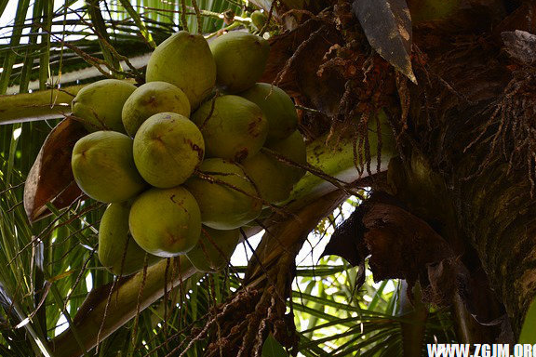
Tell me the distance from the viewpoint to the coconut bunch. I need it in cm. Round it. Spell it out.
Two hundred seventy centimetres

Tell me the distance from the viewpoint to the green coconut near [184, 65]. I need it in cm. Round it. Spell it out.
Two hundred eighty-nine centimetres

How far is the green coconut near [184, 65] located from the coconut bunch near [187, 152], in cm? Round it. Spell it out.
Thirty centimetres

Say the depth of the spot at pixel [171, 174]. I need it in cm. Round it. Spell it out.
Two hundred sixty-nine centimetres

